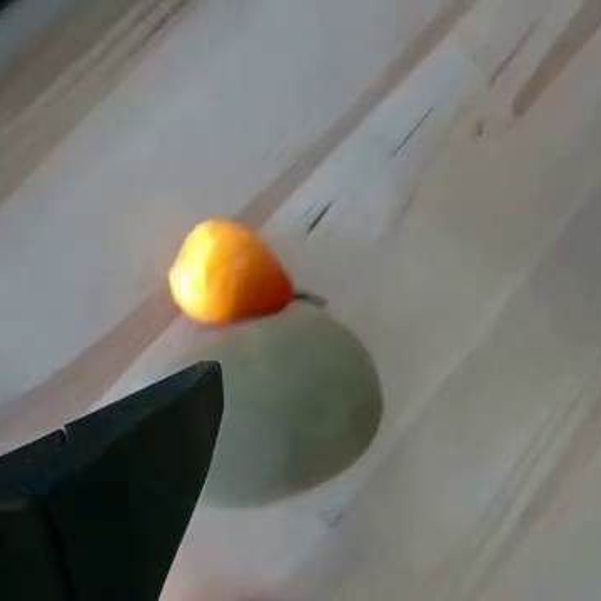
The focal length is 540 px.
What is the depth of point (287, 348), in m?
0.14
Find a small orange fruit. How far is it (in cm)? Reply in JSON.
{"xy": [231, 272], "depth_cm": 15.3}
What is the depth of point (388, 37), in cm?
19.6
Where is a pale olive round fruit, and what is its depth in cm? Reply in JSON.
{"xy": [291, 406], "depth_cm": 14.0}
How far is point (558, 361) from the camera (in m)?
0.22
